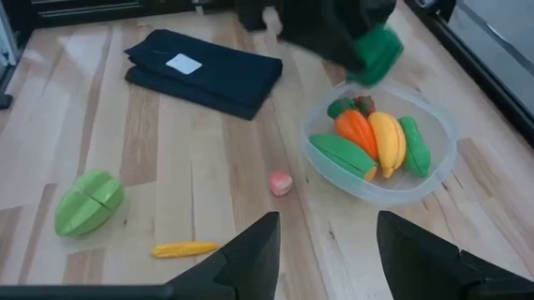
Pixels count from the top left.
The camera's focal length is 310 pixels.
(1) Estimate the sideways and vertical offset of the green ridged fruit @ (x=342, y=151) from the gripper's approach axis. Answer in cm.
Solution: 3.5 cm to the right, 4.4 cm down
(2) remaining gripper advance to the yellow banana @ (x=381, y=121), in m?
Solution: 0.281 m
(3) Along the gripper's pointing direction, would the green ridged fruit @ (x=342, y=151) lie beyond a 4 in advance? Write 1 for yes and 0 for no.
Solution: 1
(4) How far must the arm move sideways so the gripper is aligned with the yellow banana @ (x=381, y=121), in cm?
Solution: 8.8 cm to the right
